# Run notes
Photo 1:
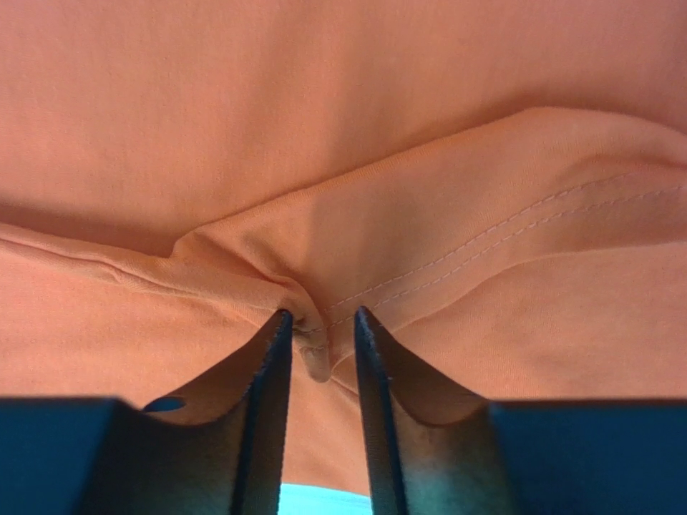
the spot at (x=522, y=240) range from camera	0.136 meters.
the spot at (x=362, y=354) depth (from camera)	0.120 meters.
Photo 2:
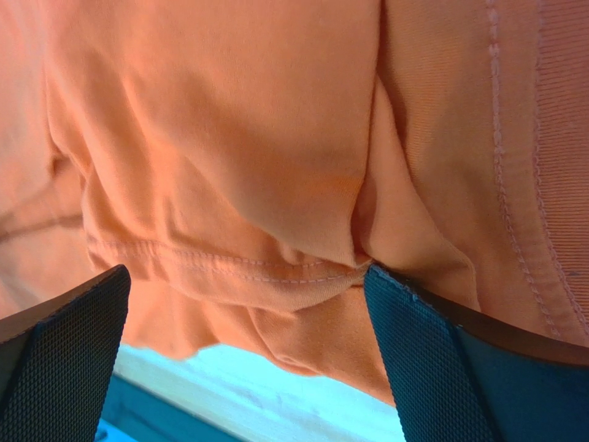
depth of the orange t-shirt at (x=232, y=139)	0.137 meters.
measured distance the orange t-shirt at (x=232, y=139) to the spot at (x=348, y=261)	0.058 meters.
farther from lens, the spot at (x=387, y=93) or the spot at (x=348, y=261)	The spot at (x=348, y=261).
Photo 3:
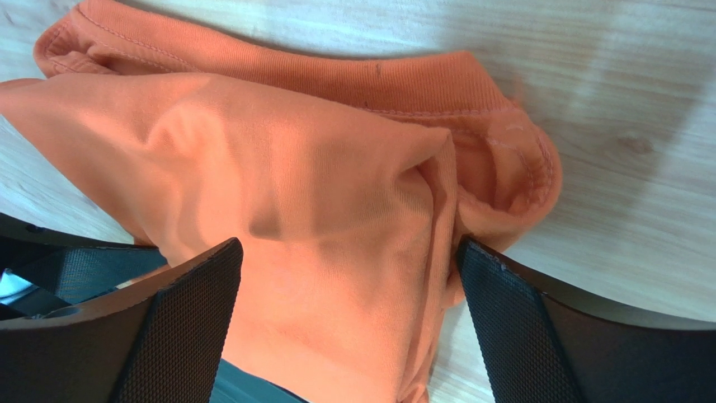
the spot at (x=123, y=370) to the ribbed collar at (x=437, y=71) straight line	0.119 meters.
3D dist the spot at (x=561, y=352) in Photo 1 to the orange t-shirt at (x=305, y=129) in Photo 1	0.112 meters.
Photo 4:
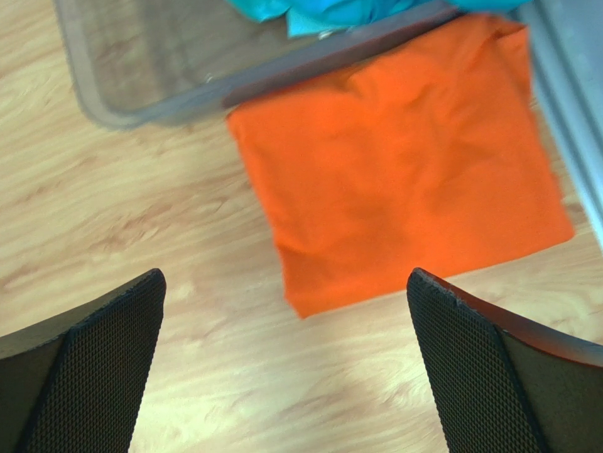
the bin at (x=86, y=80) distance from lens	0.317 meters.
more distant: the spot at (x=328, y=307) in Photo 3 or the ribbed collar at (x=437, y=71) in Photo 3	The spot at (x=328, y=307) in Photo 3.
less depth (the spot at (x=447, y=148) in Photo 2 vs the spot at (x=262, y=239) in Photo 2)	The spot at (x=447, y=148) in Photo 2.
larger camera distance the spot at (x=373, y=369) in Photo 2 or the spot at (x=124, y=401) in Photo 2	The spot at (x=124, y=401) in Photo 2.
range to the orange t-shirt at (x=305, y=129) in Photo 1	0.133 meters.
